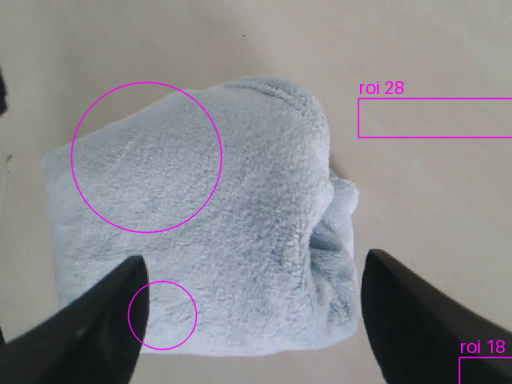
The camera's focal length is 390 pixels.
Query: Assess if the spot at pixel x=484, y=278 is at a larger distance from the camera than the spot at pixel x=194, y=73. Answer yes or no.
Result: No.
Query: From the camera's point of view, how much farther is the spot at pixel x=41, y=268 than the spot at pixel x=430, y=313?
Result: Roughly 0.263 meters.
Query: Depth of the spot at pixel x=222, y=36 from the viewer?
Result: Roughly 0.317 meters.
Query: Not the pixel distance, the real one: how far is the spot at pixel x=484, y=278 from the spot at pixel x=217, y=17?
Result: Roughly 0.263 meters.
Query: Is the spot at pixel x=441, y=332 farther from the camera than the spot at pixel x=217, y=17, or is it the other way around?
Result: The spot at pixel x=217, y=17.
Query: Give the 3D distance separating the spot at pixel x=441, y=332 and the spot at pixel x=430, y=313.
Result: Roughly 0.006 meters.
